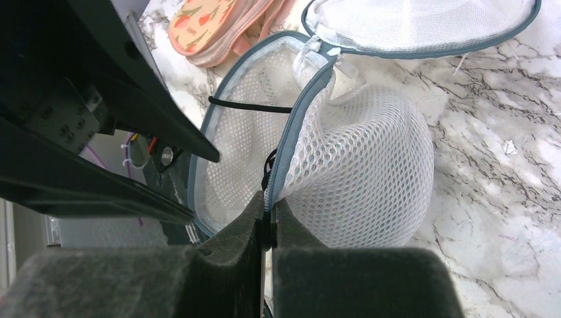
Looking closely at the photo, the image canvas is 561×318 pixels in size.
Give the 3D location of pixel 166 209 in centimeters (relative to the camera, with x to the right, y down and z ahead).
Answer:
(-6.1, 2.5, 14.9)

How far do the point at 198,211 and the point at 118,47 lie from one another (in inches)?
4.32

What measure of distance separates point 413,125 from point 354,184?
59 mm

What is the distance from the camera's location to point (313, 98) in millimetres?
136

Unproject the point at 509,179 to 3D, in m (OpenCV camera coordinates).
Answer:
(0.167, 0.014, 0.209)

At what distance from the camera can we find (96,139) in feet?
2.096

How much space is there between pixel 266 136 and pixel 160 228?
12.09 inches

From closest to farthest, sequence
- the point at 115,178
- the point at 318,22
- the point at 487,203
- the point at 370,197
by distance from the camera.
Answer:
the point at 115,178 < the point at 370,197 < the point at 318,22 < the point at 487,203

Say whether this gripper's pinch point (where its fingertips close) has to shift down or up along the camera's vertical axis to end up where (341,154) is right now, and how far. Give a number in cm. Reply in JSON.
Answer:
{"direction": "up", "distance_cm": 2.2}

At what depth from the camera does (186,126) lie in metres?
0.163

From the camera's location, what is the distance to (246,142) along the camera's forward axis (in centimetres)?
23.9

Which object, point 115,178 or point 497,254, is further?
point 497,254

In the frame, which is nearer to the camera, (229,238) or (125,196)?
(229,238)

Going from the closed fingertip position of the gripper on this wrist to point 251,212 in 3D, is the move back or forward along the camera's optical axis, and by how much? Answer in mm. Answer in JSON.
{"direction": "back", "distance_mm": 40}

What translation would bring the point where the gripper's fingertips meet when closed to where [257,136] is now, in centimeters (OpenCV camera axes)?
(-1.4, -3.9, 9.3)

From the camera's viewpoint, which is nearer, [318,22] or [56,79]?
[56,79]

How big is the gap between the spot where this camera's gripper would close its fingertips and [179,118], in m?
0.067

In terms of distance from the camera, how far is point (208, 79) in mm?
432

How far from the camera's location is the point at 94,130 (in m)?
0.173

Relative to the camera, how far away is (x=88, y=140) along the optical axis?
17.0cm

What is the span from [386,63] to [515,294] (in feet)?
0.693

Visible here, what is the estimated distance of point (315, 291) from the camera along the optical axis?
0.102 ft

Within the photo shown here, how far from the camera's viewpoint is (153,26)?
1.813 ft

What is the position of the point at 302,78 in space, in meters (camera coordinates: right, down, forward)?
(0.014, -0.059, 0.204)

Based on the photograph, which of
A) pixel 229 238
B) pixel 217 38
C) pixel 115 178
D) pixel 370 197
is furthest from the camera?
pixel 217 38

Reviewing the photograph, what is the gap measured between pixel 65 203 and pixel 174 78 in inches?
15.12

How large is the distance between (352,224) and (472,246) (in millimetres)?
128
